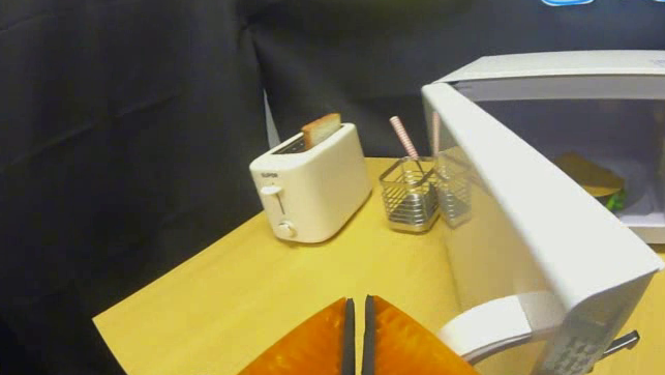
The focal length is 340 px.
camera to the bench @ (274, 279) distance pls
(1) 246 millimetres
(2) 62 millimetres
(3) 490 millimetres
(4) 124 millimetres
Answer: 3
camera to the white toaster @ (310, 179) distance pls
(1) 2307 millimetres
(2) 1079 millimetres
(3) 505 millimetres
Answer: 3
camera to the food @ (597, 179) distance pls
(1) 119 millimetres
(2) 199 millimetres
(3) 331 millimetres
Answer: 3
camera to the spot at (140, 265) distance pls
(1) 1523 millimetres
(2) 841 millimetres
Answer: 2
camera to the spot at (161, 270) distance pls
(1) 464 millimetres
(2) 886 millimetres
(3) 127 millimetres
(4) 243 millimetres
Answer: 2
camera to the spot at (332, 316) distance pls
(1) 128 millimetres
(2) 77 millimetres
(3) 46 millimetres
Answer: 1
